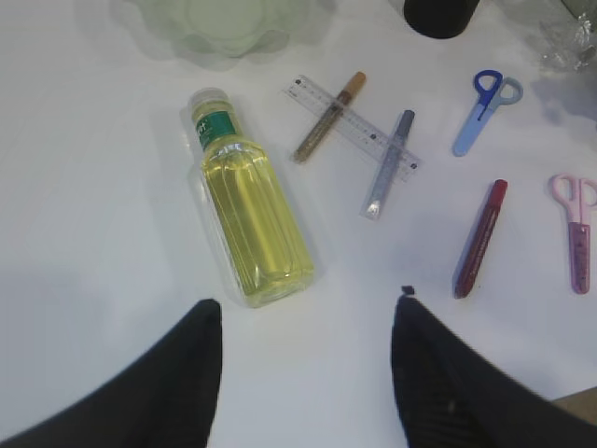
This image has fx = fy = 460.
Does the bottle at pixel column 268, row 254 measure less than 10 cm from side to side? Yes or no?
Yes.

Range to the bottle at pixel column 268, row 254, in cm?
Its depth is about 35.6 cm.

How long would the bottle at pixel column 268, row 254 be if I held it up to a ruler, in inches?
Best guess, 8.0 in.

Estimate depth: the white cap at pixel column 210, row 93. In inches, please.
I'd estimate 16.8 in.

